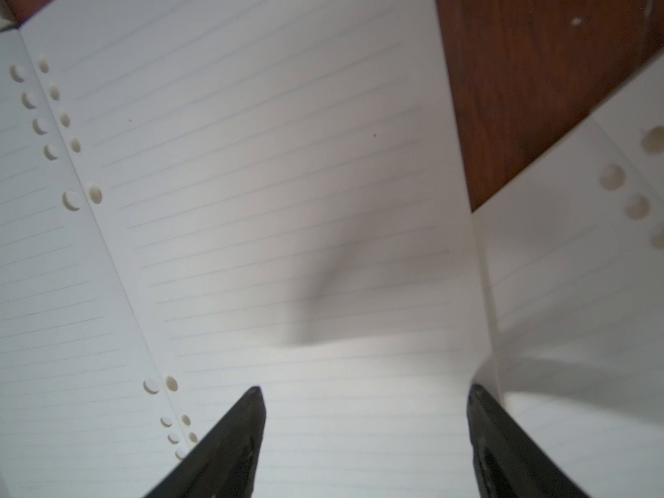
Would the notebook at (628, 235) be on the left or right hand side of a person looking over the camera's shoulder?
right
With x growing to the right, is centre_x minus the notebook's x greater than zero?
no
